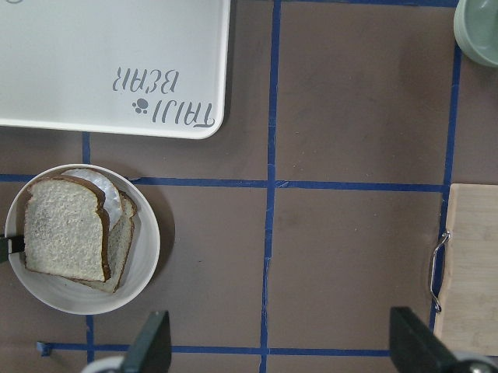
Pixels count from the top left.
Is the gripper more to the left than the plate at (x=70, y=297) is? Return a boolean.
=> False
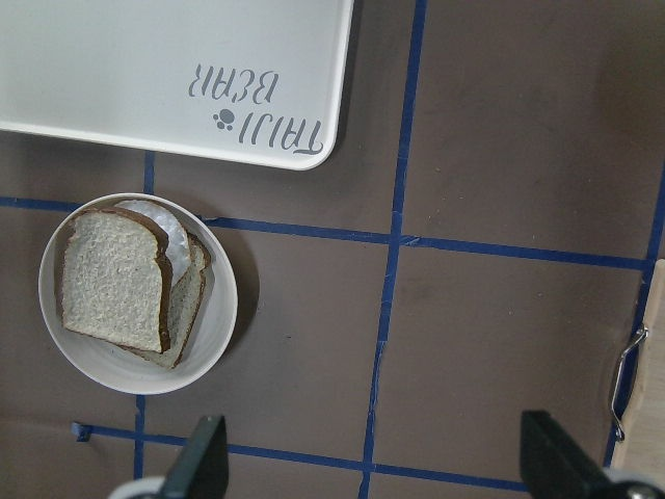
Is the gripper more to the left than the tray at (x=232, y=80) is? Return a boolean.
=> False
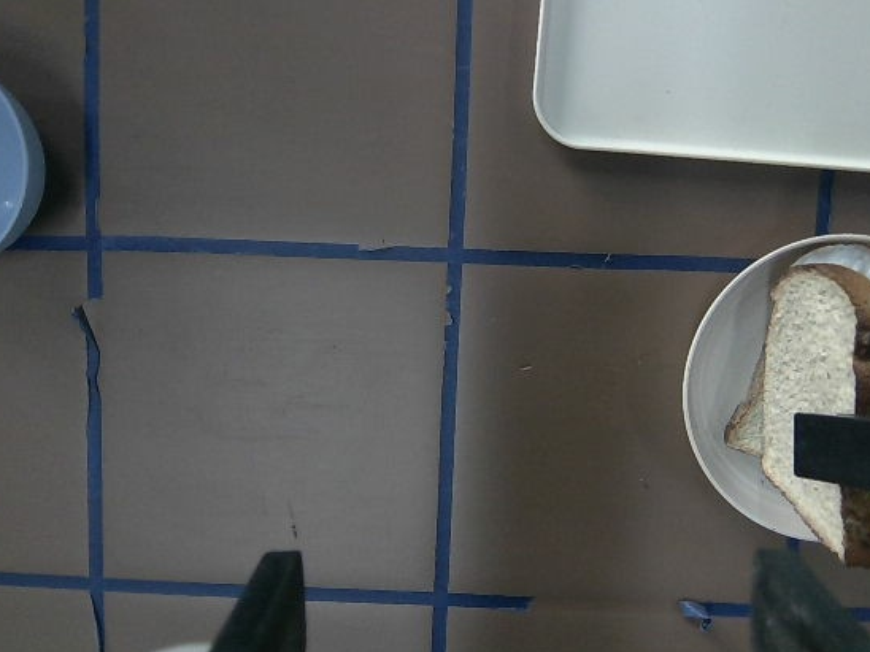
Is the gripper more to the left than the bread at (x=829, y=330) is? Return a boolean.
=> True
